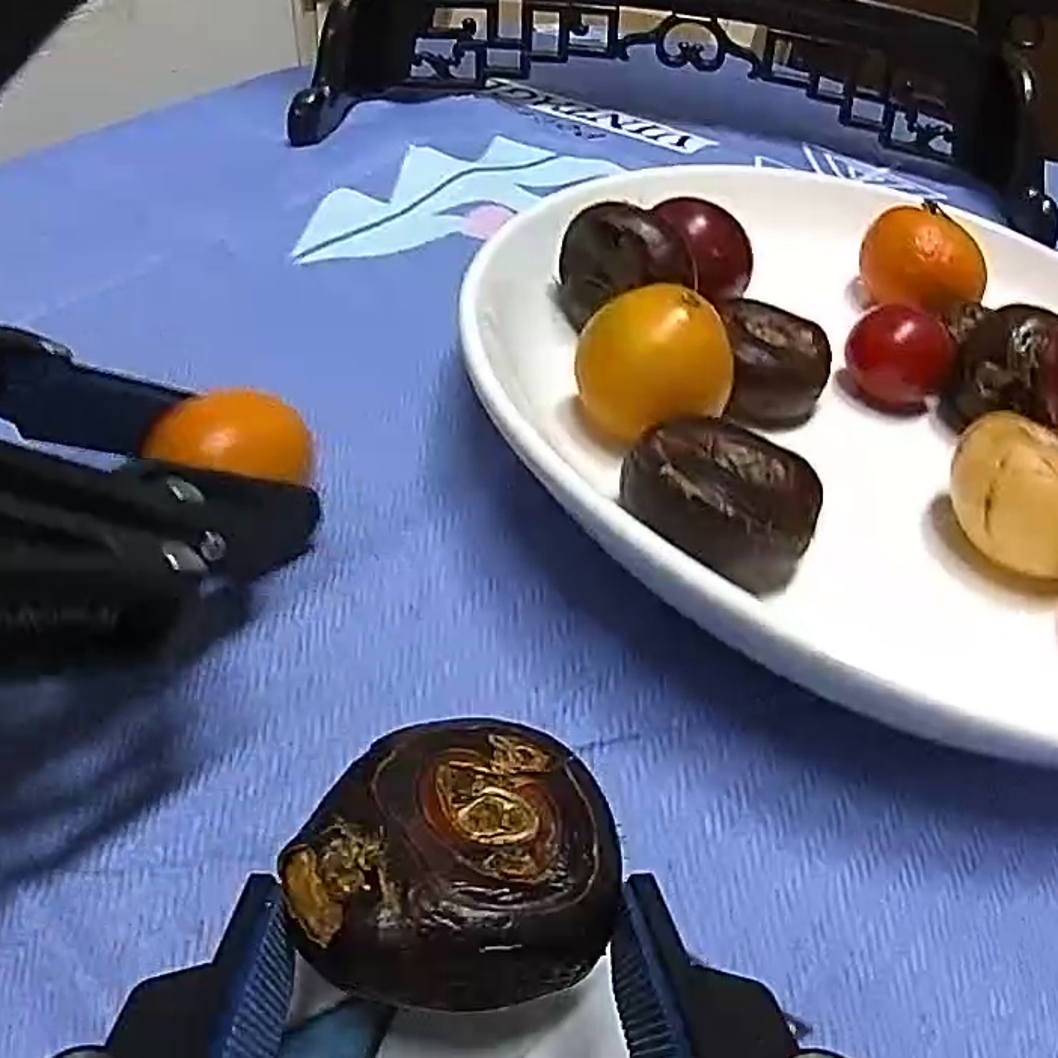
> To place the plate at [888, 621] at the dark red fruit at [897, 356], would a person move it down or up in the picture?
up
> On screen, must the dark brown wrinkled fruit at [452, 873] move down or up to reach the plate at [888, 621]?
up
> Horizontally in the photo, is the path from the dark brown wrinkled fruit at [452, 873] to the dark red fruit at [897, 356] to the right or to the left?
right
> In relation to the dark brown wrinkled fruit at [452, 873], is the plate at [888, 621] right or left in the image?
right
